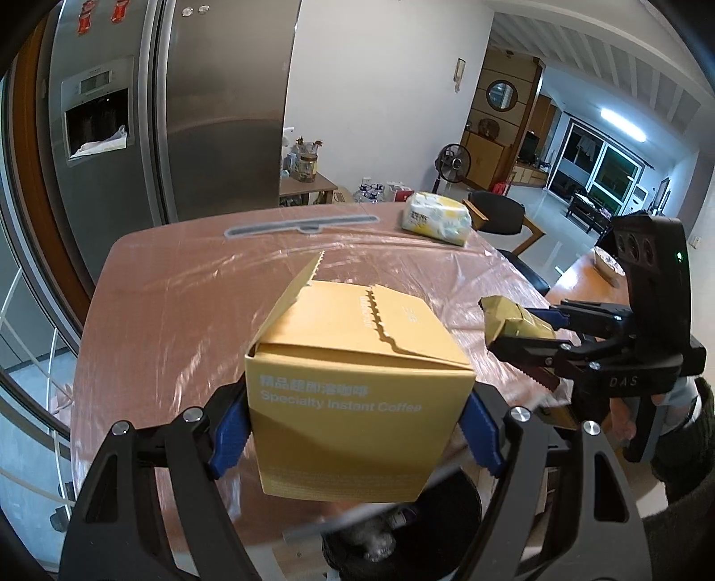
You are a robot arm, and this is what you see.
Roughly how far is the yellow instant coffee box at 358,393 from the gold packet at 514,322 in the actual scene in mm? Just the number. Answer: 148
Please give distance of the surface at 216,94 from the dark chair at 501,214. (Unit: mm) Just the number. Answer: 1412
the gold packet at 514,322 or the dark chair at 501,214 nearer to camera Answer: gold packet
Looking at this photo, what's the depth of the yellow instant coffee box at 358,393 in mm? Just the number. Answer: 79
